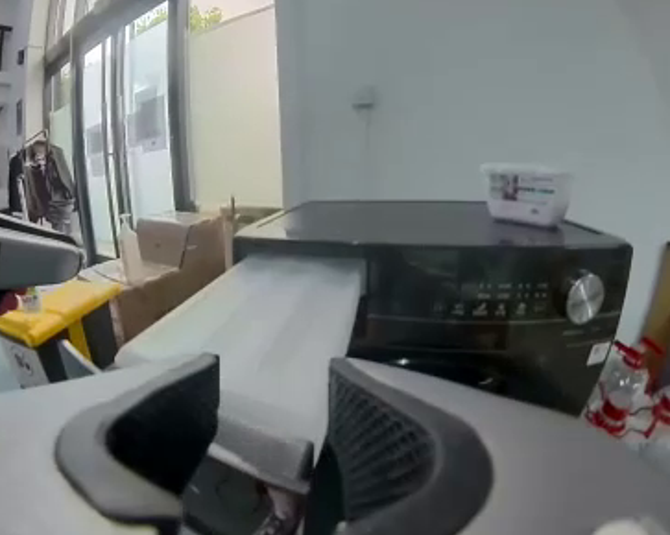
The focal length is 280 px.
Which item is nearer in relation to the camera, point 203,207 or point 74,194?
point 203,207

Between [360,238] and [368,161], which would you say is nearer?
[360,238]

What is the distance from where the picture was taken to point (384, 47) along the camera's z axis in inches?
35.52

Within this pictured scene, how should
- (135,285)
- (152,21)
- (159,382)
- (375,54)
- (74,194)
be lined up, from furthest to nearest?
(74,194)
(152,21)
(135,285)
(375,54)
(159,382)

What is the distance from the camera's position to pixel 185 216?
1.44m

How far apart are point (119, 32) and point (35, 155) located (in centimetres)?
148.7

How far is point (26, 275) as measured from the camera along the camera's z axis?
9.4 cm

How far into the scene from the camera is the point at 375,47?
0.91 metres

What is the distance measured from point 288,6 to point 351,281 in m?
1.29

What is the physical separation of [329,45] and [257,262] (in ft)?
3.52

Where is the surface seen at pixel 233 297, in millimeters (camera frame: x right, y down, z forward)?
(-108, 35, 289)

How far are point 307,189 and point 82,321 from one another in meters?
1.04

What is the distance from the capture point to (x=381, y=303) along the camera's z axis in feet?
1.20

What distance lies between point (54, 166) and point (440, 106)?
10.489 ft

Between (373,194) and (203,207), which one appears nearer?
(373,194)

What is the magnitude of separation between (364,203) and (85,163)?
2963 mm

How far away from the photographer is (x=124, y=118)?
1.69 metres

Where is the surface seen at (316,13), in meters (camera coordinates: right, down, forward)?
(-0.028, -1.064, 0.901)

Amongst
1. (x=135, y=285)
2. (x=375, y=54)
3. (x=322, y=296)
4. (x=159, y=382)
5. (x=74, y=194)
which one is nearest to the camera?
(x=159, y=382)

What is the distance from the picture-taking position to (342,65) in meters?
0.96

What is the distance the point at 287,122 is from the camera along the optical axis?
1078 mm

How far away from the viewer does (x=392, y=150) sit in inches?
40.83

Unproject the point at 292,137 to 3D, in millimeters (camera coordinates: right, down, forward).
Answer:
(-167, -552, 1094)
